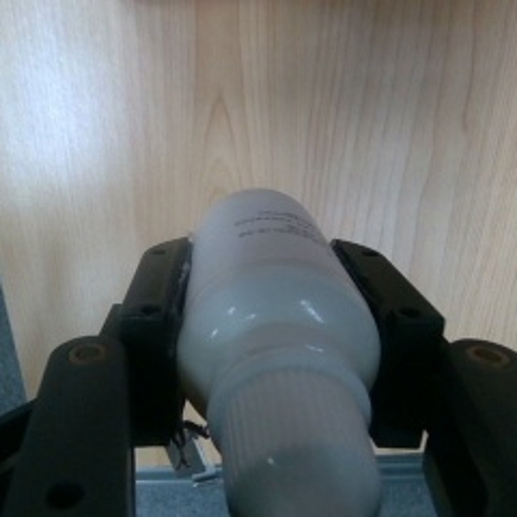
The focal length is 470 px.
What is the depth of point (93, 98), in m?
0.229
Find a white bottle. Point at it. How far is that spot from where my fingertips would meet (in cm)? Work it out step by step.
Where the fingertips would meet: pixel (249, 285), depth ~ 11.2 cm
White bottle: pixel (278, 339), depth ~ 6.7 cm
Ahead = object depth - fingertip depth = 6.7 - 11.2 = -4.5 cm
Right of the fingertips ~ 0.1 cm
Down from the fingertips ~ 0.5 cm
Straight-line distance = sqrt(ahead**2 + right**2 + down**2) = sqrt((-4.5)**2 + 0.1**2 + 0.5**2) = 4.5 cm
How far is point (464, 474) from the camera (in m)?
0.064
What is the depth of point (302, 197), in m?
0.254
